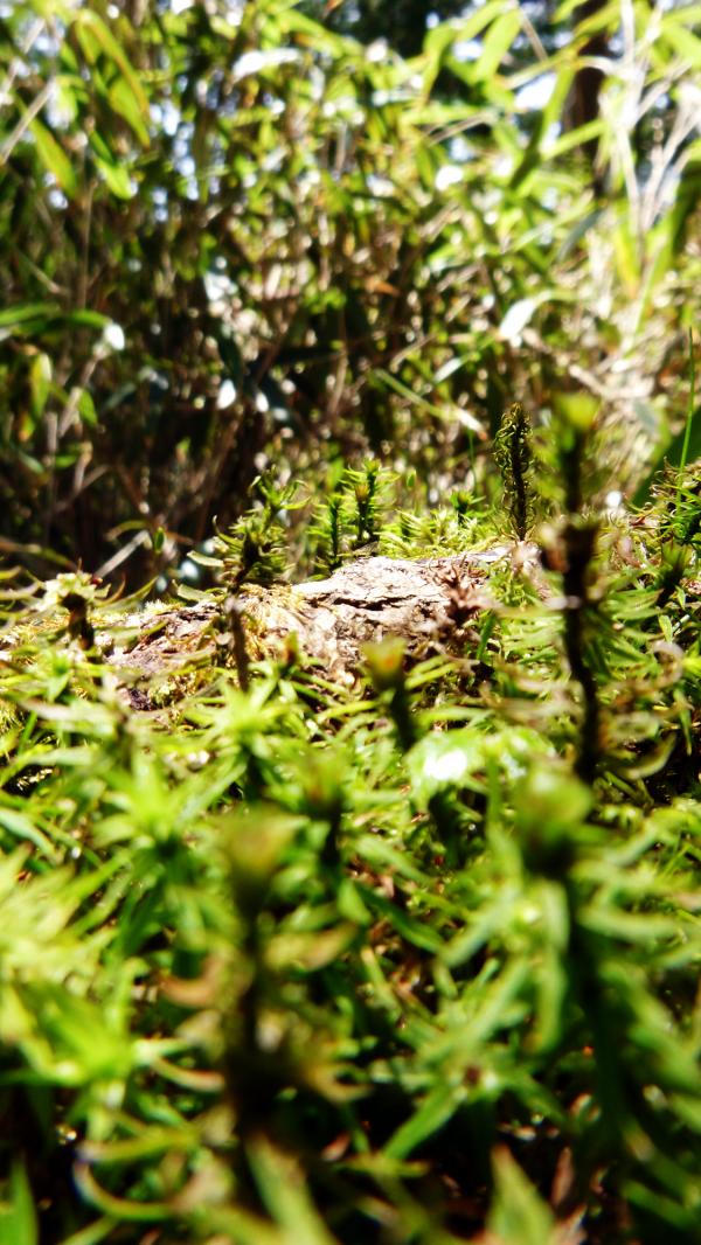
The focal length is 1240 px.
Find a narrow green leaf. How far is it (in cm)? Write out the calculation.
Pixel: (54, 158)
Edge pixels: (34, 118), (75, 194)
Span in the image = √((75 − 34)² + (194 − 118)²) = 86 px
Actual span ≈ 10.0 cm
Depth = focal length × actual span / span in the image = 1240 × 10.0 / 86 = 144.2 cm
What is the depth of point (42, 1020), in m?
0.567
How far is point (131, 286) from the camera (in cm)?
189.7
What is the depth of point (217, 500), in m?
1.881
